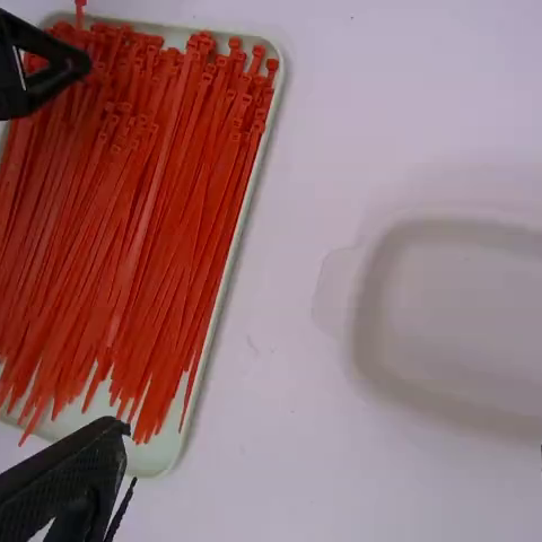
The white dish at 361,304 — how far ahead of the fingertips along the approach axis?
19.8 centimetres
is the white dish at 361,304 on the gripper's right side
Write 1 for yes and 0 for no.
1
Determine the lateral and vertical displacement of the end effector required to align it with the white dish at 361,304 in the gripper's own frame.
right by 1.7 centimetres, then down by 7.9 centimetres
